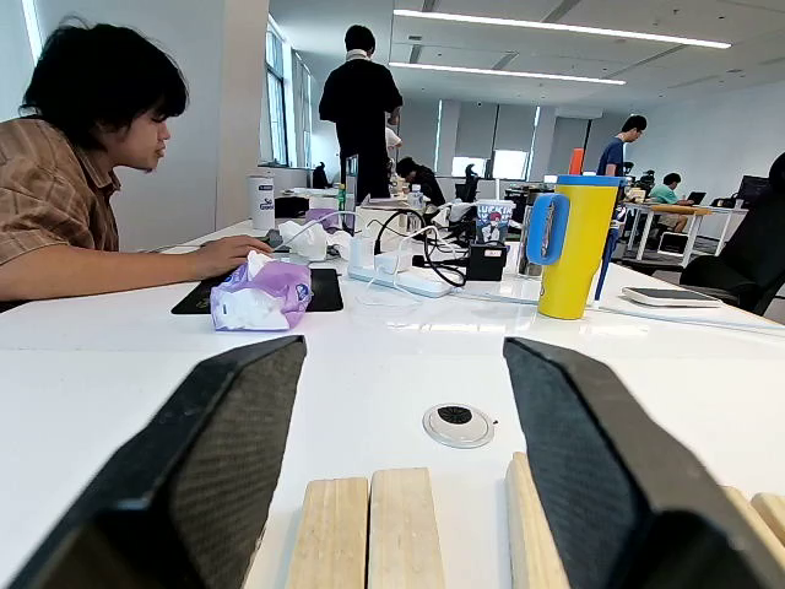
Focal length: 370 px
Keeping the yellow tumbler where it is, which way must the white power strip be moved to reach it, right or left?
Right.
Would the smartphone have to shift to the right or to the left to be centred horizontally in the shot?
Left.
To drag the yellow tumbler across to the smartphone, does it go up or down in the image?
Down.
